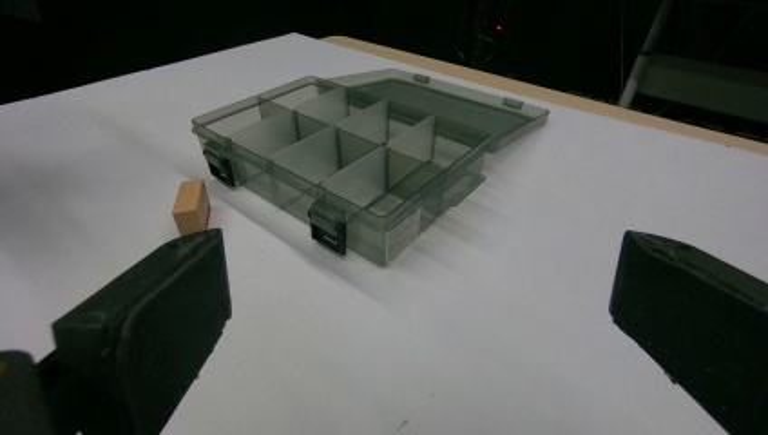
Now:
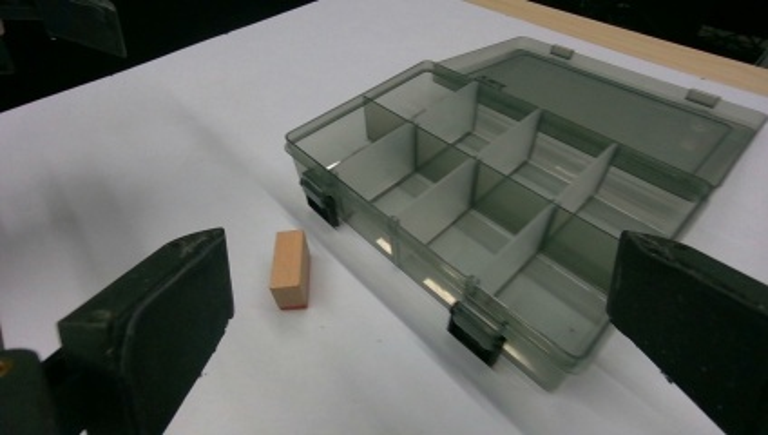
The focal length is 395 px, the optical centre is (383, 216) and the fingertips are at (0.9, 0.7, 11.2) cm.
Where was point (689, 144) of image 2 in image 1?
[501, 128]
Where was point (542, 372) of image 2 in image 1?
[372, 247]
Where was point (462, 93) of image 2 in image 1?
[332, 93]
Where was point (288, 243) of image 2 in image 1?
[190, 187]
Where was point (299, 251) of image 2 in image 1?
[199, 191]
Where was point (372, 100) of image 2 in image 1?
[267, 101]
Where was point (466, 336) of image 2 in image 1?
[322, 235]
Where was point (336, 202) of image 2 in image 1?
[231, 163]
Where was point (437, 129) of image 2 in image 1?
[310, 113]
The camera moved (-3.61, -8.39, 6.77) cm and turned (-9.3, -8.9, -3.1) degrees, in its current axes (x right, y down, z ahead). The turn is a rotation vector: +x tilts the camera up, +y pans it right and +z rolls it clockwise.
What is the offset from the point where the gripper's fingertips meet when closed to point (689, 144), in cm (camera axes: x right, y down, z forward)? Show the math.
In image 1: (501, 128)
Lens distortion: small
Corrected for the turn = (501, 128) rotated by (9.3, 8.9, 3.1) degrees = (587, 58)
Disparity in x = 587 - 689 = -102 px
Pixels from centre = 587 - 383 = 204 px
Depth = (focal length * move right - pixels from centre * move ahead) / disparity = (395 * (-3.61) - 204 * 6.77) / (-102) = (-1425.95 - 1381.08) / (-102) = -2807.03 / (-102) = 27.5 cm
Right of the camera ~ 21.5 cm
Down from the camera ~ -5.1 cm
From the fingertips = (right, down, depth) - fingertips = (21.5, -5.1, 27.5) - (0.9, 0.7, 11.2) = (20.6, -5.8, 16.3) cm
Between the fingers? no
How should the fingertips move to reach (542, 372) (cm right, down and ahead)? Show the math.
In image 1: (372, 247)
Lens distortion: small
Corrected for the turn = (372, 247) rotated by (9.3, 8.9, 3.1) degrees = (434, 184)
Disparity in y = 184 - 372 = -188 px
Pixels from centre = 184 - 216 = -32 px
Depth = (focal length * move down - pixels from centre * move ahead) / disparity = (395 * (-8.39) - (-32) * 6.77) / (-188) = (-3314.05 - (-216.64)) / (-188) = -3097.41 / (-188) = 16.5 cm
Right of the camera = (x - centre x) * depth / focal length = (542 - 383) * 16.5 / 395 = 6.6 cm
Down from the camera = (y - centre y) * depth / focal length = (372 - 216) * 16.5 / 395 = 6.5 cm
From the fingertips = (right, down, depth) - fingertips = (6.6, 6.5, 16.5) - (0.9, 0.7, 11.2) = (5.7, 5.8, 5.3) cm
Between the fingers? no
